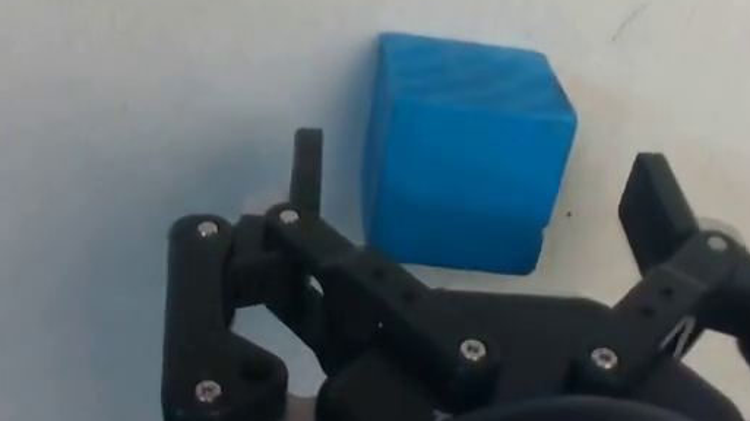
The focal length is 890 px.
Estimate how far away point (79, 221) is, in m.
0.30
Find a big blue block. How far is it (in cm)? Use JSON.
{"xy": [472, 120], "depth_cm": 22.7}
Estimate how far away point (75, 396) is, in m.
0.34
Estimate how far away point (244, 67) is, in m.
0.27
